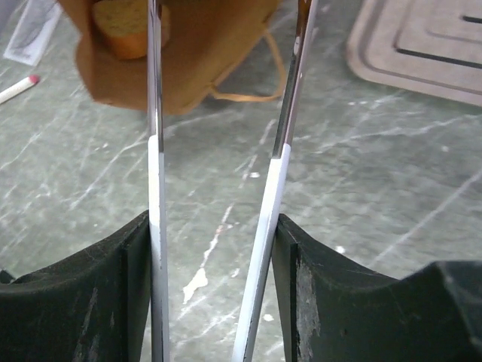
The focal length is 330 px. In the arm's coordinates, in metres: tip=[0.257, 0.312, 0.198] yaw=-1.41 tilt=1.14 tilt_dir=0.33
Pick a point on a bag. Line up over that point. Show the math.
Bag: at (219, 26)
Where the gripper would land: (288, 241)
Error right in the picture ≈ -0.063 m
Error up in the picture ≈ 0.237 m
Picture right, in the arm's axes = (cos(yaw), sin(yaw)) = (cos(-1.41), sin(-1.41)) = (0.160, -0.987)
Picture up, in the arm's axes = (-sin(yaw), cos(yaw)) = (0.987, 0.160)
Move = error right * picture right + error up * picture up = -0.063 * (0.160, -0.987) + 0.237 * (0.987, 0.160) = (0.224, 0.100) m
Target = tip + move = (0.257, 0.312) + (0.224, 0.100) = (0.481, 0.412) m
Length of the move = sqrt(0.224^2 + 0.100^2) = 0.245 m
Lined up to begin with (within 0.02 m)? 0.245 >= 0.02, so no
